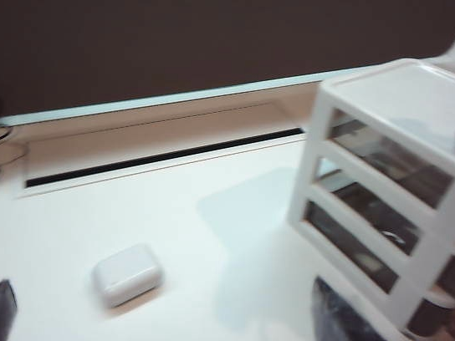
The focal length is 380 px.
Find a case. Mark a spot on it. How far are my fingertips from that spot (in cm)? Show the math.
Where the fingertips would meet: pixel (161, 293), depth ≈ 9.5 cm
Case: pixel (128, 273), depth ≈ 32.1 cm
Ahead = object depth − fingertip depth = 32.1 − 9.5 = 22.6 cm
Right of the fingertips ≈ -5.0 cm
Down from the fingertips ≈ 7.4 cm
Total distance = √(ahead² + right² + down²) = √(22.6² + (-5.0)² + 7.4²) = 24.3 cm
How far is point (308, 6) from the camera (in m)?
0.566
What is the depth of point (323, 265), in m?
0.358
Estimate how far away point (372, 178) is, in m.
0.286
